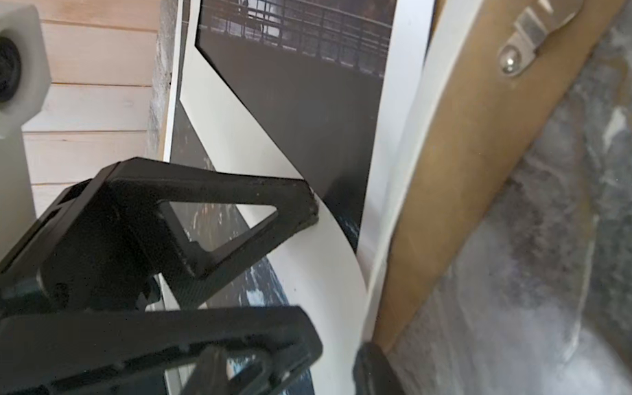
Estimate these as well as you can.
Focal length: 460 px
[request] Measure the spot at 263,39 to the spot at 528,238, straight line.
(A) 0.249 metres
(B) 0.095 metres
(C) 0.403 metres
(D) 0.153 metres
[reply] (D)
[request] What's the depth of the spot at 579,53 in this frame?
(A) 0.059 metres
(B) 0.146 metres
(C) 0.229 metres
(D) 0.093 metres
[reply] (D)
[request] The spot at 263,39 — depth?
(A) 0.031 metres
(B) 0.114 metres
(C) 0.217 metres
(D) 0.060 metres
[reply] (C)
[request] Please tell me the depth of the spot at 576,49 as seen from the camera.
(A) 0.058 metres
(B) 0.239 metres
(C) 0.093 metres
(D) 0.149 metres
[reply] (C)
